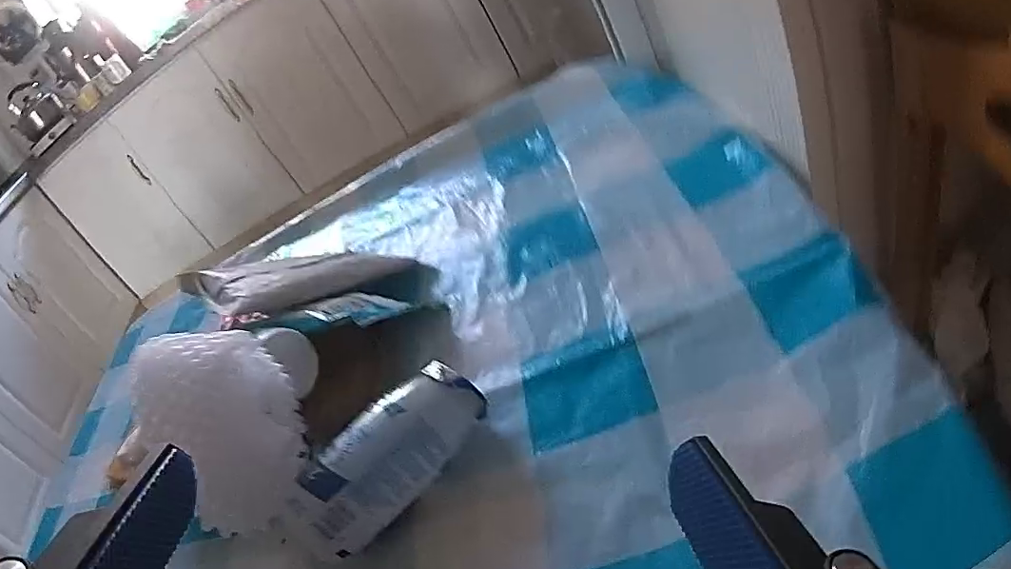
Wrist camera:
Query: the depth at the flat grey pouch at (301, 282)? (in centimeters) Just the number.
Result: 32.9
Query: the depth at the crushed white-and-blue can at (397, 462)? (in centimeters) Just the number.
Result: 22.6
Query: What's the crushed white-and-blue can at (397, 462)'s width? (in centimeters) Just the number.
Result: 4.2
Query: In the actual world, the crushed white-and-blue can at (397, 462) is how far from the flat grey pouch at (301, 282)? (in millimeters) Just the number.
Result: 141
